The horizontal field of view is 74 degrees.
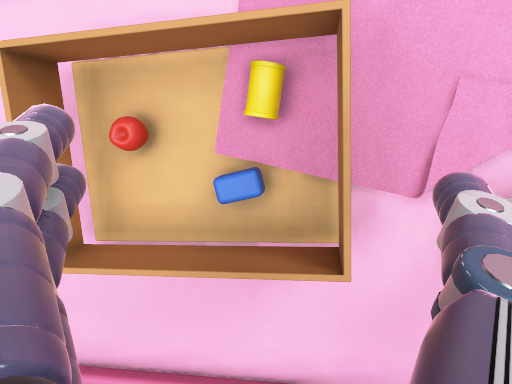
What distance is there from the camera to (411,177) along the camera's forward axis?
0.916 feet

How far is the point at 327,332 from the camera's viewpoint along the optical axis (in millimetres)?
318

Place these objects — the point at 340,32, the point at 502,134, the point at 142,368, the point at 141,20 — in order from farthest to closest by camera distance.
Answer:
the point at 142,368, the point at 141,20, the point at 502,134, the point at 340,32

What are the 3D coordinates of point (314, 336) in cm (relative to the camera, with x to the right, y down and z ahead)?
(5.5, 13.6, 32.1)

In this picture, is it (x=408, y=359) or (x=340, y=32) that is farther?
(x=408, y=359)

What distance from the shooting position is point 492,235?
90mm

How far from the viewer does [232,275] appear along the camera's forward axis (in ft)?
0.77

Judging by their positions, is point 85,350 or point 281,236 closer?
point 281,236

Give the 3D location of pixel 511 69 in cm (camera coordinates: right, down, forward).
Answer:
(19.0, -9.1, 25.3)

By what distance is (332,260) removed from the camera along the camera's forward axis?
0.807 feet

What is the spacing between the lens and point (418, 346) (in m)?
0.30

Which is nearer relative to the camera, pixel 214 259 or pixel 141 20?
pixel 214 259

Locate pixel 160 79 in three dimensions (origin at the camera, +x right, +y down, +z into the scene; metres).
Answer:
(-0.083, -0.098, 0.297)

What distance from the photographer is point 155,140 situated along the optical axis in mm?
308

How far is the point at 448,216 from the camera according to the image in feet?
0.36

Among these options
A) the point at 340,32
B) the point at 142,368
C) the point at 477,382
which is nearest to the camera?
the point at 477,382

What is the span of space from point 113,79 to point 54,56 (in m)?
0.05

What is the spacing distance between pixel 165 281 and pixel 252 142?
16.5 cm

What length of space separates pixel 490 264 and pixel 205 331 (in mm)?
309

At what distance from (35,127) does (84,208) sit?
0.878 feet

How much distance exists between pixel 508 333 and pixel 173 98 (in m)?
0.28

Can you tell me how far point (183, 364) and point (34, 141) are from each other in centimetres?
32.4

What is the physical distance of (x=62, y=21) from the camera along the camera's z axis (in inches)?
12.21
